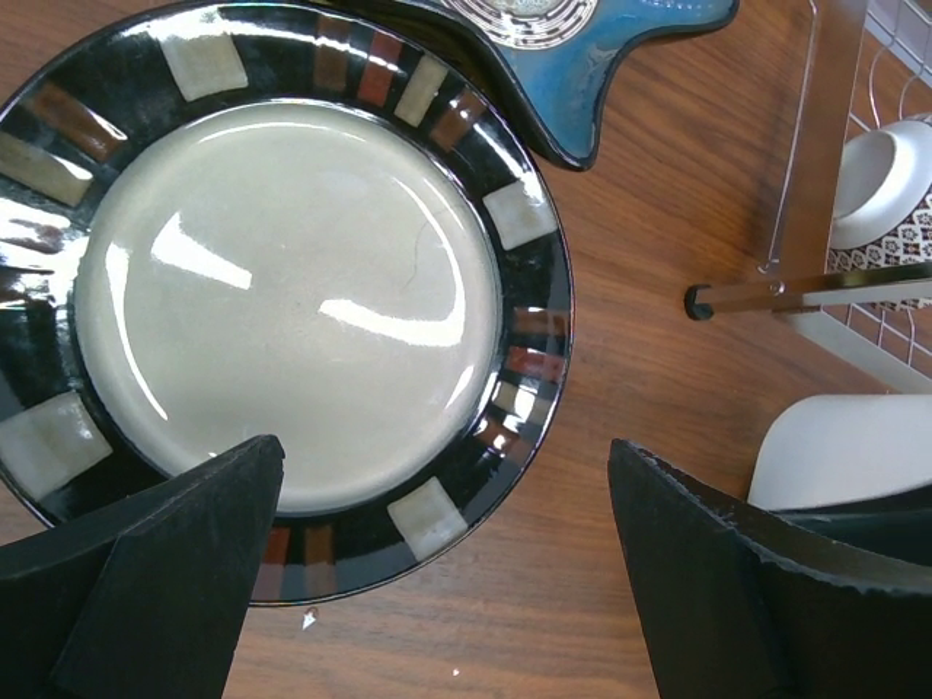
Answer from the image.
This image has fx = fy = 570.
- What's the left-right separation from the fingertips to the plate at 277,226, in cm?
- 6.7 cm to the left
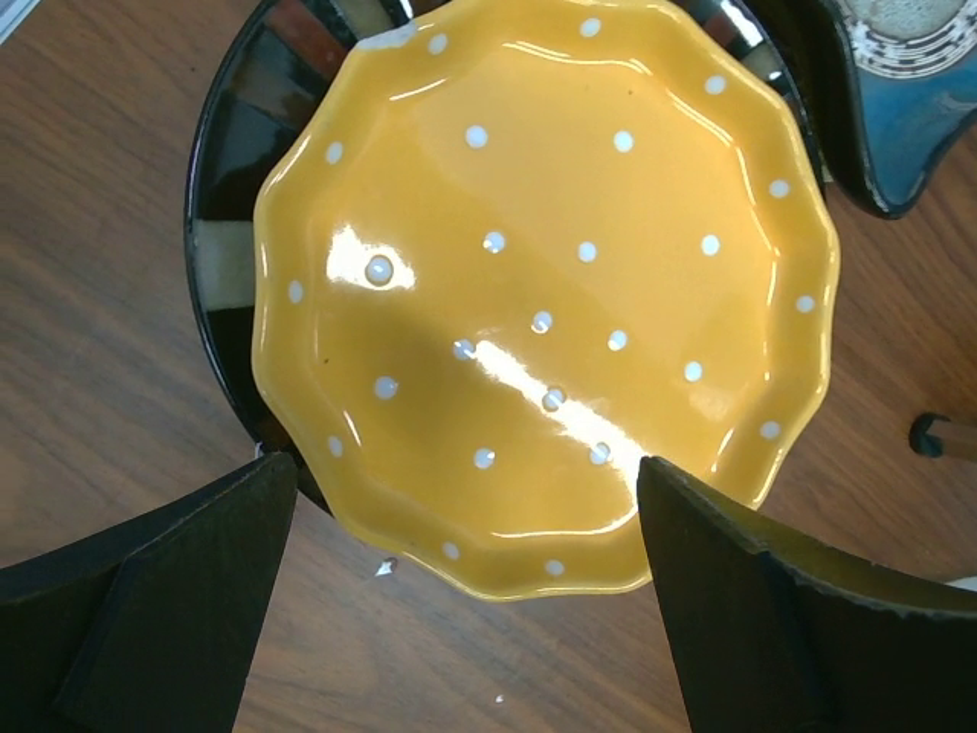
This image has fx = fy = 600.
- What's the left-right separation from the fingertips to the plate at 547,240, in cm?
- 2.5 cm to the right
